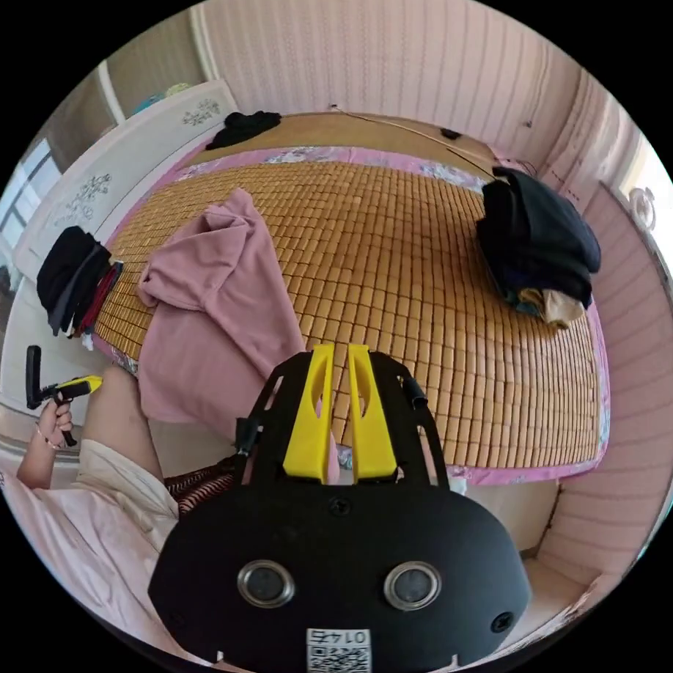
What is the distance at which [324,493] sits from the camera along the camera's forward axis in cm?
4.6

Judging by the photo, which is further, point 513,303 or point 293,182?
point 293,182

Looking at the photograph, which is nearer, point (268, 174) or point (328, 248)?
point (328, 248)

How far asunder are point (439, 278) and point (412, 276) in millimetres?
62

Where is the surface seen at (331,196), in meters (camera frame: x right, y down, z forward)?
(-0.018, -0.403, 0.521)

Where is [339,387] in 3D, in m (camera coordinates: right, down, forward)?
(0.005, 0.084, 0.333)

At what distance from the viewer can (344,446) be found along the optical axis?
30.3 centimetres

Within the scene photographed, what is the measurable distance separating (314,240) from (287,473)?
1.586ft

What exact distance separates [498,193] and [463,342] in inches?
12.51

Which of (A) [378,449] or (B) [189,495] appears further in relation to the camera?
(B) [189,495]

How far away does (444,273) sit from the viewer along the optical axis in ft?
1.341

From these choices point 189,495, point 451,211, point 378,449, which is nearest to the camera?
point 378,449

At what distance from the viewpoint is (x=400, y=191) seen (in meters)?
0.525

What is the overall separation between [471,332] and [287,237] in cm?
46.4

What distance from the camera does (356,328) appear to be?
37.1 cm

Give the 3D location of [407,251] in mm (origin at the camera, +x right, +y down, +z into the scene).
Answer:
(160, -196, 433)

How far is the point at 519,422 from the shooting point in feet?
0.929

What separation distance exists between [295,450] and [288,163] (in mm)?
932

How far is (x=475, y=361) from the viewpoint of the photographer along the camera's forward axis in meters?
0.335

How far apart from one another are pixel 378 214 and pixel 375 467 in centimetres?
56.8

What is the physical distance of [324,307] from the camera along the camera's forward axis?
0.387 metres

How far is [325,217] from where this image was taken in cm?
48.7

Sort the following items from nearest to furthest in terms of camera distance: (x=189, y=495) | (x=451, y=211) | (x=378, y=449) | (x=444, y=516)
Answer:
1. (x=444, y=516)
2. (x=378, y=449)
3. (x=189, y=495)
4. (x=451, y=211)
